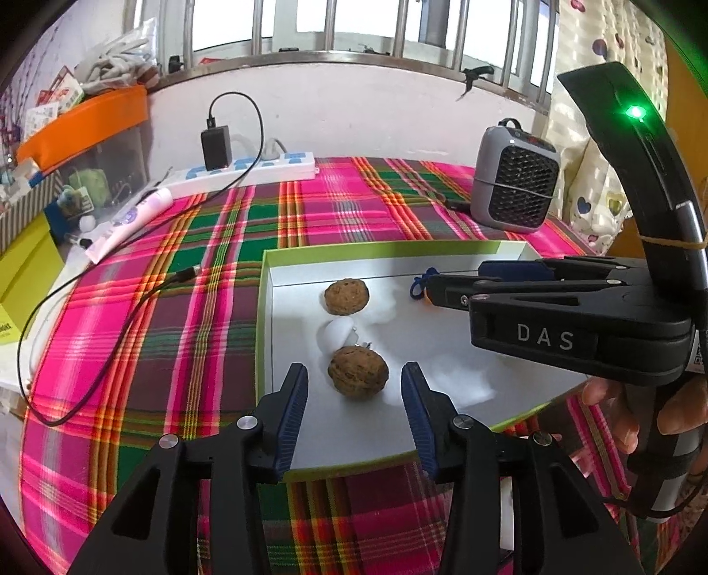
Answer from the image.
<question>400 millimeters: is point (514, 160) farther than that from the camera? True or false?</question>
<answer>false</answer>
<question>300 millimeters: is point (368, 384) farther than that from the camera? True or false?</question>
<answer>false</answer>
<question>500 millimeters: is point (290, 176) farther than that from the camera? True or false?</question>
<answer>false</answer>
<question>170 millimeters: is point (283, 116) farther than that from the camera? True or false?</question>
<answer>true</answer>
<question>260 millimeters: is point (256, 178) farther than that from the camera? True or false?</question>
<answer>true</answer>
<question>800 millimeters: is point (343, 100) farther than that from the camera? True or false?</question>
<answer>false</answer>
